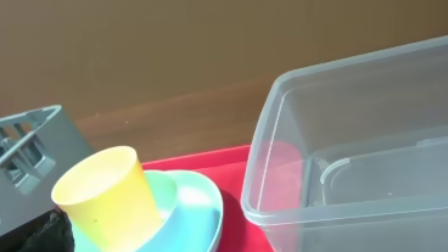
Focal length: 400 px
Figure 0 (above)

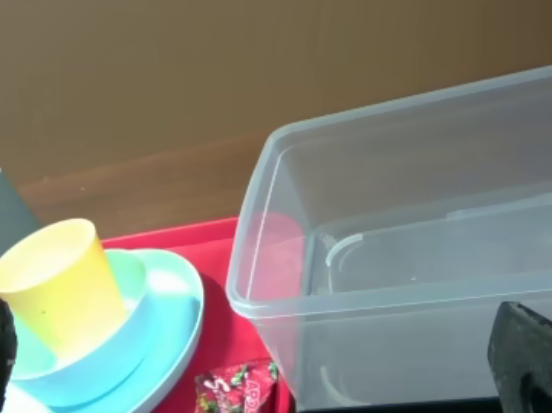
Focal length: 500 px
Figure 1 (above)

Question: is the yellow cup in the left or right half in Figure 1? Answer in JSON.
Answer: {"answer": "left"}

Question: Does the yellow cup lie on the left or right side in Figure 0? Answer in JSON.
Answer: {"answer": "left"}

